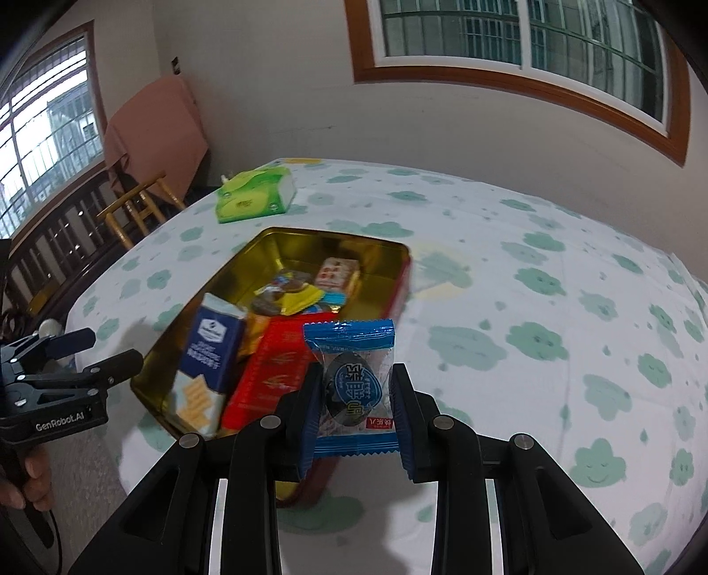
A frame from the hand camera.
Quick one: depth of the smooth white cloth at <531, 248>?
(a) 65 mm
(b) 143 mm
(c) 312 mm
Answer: (c) 312 mm
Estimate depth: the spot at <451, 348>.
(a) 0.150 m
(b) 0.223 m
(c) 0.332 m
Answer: (b) 0.223 m
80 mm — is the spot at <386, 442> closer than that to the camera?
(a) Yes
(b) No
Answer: (b) No
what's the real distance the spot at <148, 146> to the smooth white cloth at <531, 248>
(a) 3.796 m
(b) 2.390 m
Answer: (b) 2.390 m
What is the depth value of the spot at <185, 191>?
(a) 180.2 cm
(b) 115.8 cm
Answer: (a) 180.2 cm
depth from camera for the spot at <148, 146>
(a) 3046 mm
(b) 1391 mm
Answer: (b) 1391 mm
